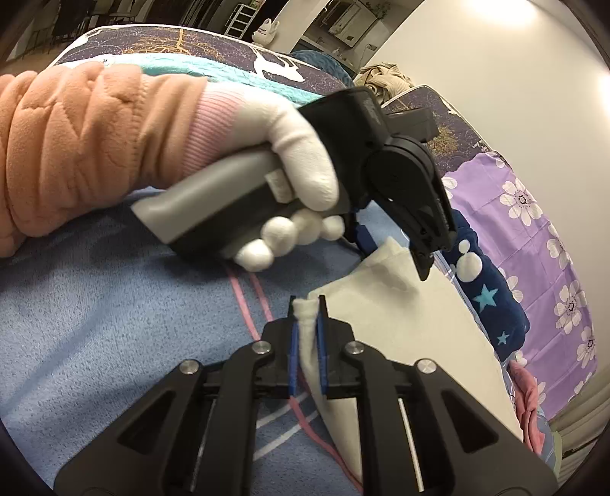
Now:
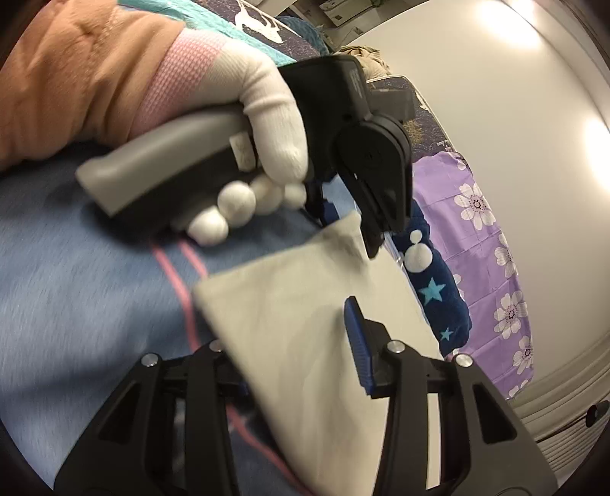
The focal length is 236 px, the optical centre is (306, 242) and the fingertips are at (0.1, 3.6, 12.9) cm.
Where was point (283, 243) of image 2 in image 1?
[331, 275]
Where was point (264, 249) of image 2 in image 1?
[310, 284]
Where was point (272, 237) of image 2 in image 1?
[315, 270]
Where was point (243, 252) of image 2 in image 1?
[291, 285]
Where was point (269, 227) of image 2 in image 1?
[312, 262]
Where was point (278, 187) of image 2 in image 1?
[316, 219]
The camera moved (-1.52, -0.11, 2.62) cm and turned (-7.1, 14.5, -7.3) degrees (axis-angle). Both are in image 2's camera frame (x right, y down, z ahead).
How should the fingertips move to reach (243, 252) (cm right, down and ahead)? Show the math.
In image 1: (291, 285)
Lens distortion: too large to triangulate
Depth by eye ≈ 12.5 cm
Right of the camera = (x − centre x) × depth ÷ focal length = (243 − 306) × 12.5 ÷ 236 = -3.3 cm
Down from the camera = (y − centre y) × depth ÷ focal length = (252 − 242) × 12.5 ÷ 236 = 0.5 cm
Offset = (right, down, depth) − fingertips = (-3.3, 0.5, 12.5) − (0.1, 3.6, 12.9) = (-3.4, -3.1, -0.4) cm
Would closing now pinch that exact spot? no
